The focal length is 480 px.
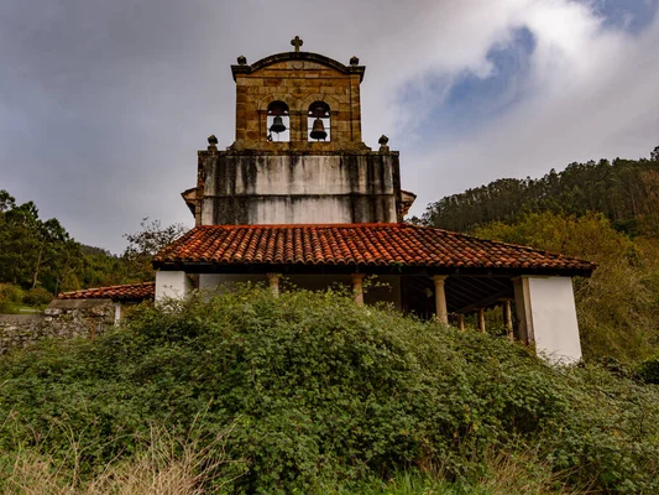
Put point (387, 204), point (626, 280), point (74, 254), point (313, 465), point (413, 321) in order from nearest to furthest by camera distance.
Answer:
1. point (313, 465)
2. point (413, 321)
3. point (387, 204)
4. point (626, 280)
5. point (74, 254)

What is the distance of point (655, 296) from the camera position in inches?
1010

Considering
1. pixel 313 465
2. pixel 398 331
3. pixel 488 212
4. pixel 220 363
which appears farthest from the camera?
pixel 488 212

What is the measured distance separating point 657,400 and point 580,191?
48.4 meters

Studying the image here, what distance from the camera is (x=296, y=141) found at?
1303 centimetres

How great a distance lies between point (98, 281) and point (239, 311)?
1530 inches

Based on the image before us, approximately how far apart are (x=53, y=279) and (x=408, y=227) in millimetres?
35388

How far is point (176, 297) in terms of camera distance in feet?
30.4

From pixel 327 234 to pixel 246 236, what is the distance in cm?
196

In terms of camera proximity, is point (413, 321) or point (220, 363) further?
point (413, 321)

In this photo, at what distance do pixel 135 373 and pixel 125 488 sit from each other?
99.7 inches

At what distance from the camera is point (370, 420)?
495cm

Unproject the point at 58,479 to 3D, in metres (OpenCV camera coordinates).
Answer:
(-2.13, 1.82, 3.69)

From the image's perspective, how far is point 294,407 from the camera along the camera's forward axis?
16.1 ft

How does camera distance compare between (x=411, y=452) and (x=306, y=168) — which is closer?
(x=411, y=452)

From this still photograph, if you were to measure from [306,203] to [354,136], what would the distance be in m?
2.33

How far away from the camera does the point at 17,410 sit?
4771mm

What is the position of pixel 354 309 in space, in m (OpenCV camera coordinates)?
(0.33, 0.84, 6.44)

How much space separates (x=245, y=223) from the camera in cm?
1246

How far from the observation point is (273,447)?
13.7ft

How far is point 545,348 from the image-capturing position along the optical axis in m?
9.95

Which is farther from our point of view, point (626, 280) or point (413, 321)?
point (626, 280)

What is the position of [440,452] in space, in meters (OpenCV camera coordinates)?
(1.13, 2.07, 4.85)
